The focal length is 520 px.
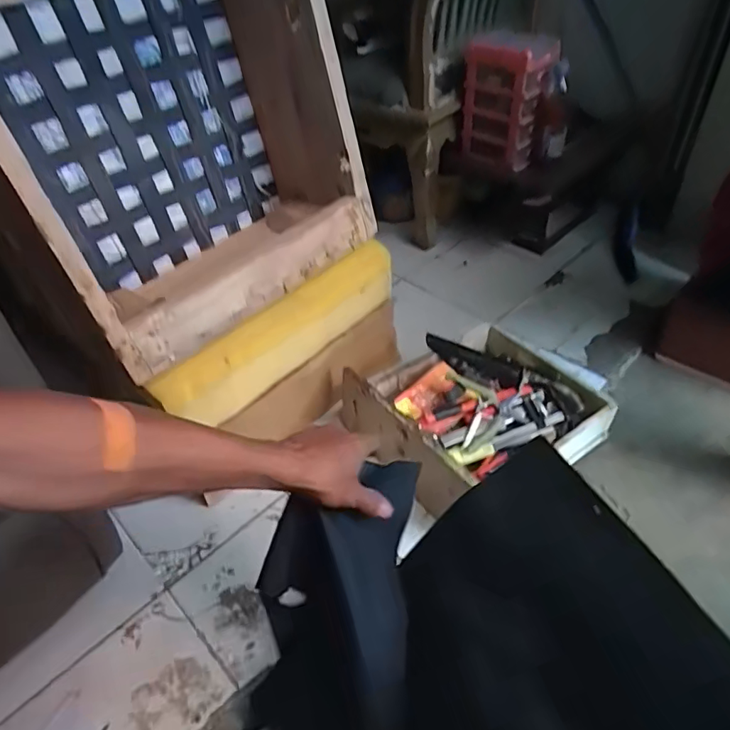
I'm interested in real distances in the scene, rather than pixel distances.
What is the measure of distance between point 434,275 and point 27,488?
4.194ft

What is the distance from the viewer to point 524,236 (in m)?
1.436

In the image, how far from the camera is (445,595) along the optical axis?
580mm

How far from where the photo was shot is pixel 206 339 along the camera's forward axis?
796 millimetres

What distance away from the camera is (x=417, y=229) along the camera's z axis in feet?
4.750

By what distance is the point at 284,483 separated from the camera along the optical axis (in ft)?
1.423

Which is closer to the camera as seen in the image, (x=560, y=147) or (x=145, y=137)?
(x=145, y=137)

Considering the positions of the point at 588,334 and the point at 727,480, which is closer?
the point at 727,480

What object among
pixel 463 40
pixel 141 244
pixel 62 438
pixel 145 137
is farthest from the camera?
pixel 463 40

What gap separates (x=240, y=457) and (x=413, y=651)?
1.073 ft

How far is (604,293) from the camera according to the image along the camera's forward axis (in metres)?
1.293

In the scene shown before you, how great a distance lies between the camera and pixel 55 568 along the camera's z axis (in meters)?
0.667

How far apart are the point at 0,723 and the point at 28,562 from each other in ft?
0.894

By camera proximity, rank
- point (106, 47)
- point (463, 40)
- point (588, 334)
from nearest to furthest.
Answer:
point (106, 47)
point (588, 334)
point (463, 40)

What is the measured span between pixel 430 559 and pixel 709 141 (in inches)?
49.40

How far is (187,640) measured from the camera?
78.4 cm

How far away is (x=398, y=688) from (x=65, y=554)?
0.439 meters

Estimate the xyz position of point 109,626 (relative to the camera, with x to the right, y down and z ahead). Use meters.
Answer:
(-0.394, 0.404, 0.807)

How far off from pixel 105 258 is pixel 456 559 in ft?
2.399

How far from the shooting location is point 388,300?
1067mm

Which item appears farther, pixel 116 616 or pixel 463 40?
pixel 463 40

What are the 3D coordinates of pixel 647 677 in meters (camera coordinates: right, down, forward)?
(0.290, 0.320, 0.535)

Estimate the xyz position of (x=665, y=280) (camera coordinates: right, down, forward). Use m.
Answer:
(0.728, -0.204, 1.267)
